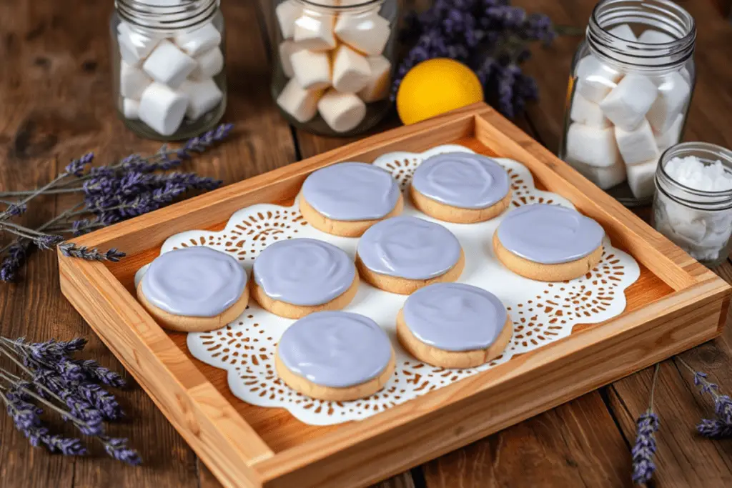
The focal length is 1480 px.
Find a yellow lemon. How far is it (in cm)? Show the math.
Pixel: (436, 89)
Edges: (397, 102), (477, 76)
Span in the image = sqrt((477 - 397)**2 + (102 - 76)**2) = 84 px
Physical span ~ 5.7 cm
Depth = focal length * physical span / span in the image = 1480 * 5.7 / 84 = 100.4 cm
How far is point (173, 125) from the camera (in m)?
1.011
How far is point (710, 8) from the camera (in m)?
1.202
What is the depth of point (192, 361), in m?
0.807
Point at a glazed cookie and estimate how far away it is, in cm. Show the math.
Pixel: (334, 357)
Edges: (277, 354), (394, 359)
Span in the image = sqrt((394 - 277)**2 + (359 - 354)**2) = 117 px
Physical span ~ 6.3 cm
Depth = focal length * physical span / span in the image = 1480 * 6.3 / 117 = 79.7 cm
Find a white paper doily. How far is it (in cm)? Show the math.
Pixel: (412, 375)
Edges: (188, 335), (638, 273)
Span in the image = sqrt((638 - 188)**2 + (335 - 273)**2) = 454 px
Physical span ~ 26.0 cm
Depth = focal length * physical span / span in the image = 1480 * 26.0 / 454 = 84.8 cm
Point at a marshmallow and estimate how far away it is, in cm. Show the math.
Pixel: (668, 101)
Edges: (656, 131), (680, 74)
Span in the image = sqrt((680 - 656)**2 + (131 - 74)**2) = 62 px
Physical span ~ 3.9 cm
Depth = focal length * physical span / span in the image = 1480 * 3.9 / 62 = 93.1 cm
